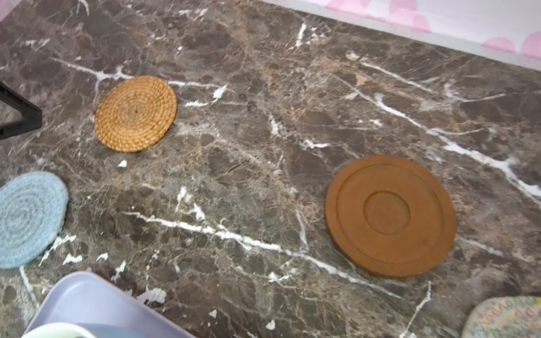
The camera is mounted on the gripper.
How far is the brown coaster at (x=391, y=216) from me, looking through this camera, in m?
Looks like 0.281 meters.

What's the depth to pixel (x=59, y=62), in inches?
The camera is 15.6 inches from pixel (x=59, y=62).

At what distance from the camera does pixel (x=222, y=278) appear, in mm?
Pixel (x=222, y=278) sits about 265 millimeters away.

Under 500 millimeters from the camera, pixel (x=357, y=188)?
Yep.

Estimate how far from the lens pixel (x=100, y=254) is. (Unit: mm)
275 millimeters from the camera.

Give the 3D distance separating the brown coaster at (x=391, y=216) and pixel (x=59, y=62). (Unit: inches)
Roughly 18.6 inches in a straight line.

